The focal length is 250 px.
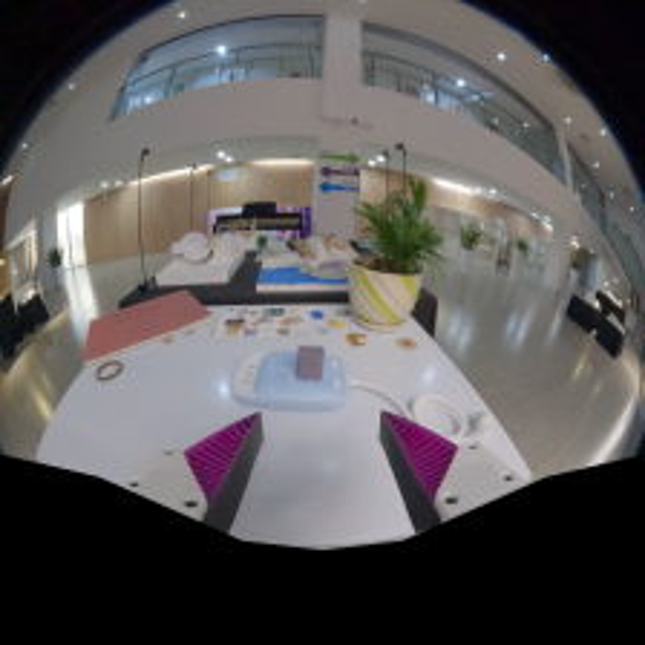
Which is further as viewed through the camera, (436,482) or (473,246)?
(473,246)

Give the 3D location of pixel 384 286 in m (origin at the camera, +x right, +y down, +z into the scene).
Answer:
(0.131, -0.074, 0.519)

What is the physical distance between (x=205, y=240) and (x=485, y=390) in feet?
6.69

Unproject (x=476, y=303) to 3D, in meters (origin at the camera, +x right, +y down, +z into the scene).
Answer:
(2.271, -0.260, 3.214)

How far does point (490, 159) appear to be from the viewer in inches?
122.04

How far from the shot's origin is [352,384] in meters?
0.41

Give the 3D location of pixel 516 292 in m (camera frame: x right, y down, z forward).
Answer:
(4.082, -0.612, 4.078)

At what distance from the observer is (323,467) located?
27.2 cm

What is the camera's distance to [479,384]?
63.84 inches

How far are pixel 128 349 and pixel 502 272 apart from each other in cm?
780.4

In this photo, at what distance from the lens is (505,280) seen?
4.80m

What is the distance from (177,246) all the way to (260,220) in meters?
2.97

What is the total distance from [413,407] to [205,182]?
6126 mm

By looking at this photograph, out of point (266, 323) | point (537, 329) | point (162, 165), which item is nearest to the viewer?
point (266, 323)

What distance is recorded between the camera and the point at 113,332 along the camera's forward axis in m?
0.48

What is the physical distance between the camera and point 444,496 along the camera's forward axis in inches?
2.48

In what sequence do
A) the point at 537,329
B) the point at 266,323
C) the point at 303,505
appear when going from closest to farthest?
1. the point at 303,505
2. the point at 266,323
3. the point at 537,329

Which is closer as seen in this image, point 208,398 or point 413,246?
point 208,398

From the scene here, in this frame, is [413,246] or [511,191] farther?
[511,191]

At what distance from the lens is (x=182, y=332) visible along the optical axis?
1.775ft

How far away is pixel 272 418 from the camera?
0.34 m

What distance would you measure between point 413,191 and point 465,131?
14.416 feet

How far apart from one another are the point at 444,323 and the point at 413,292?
2.31 metres
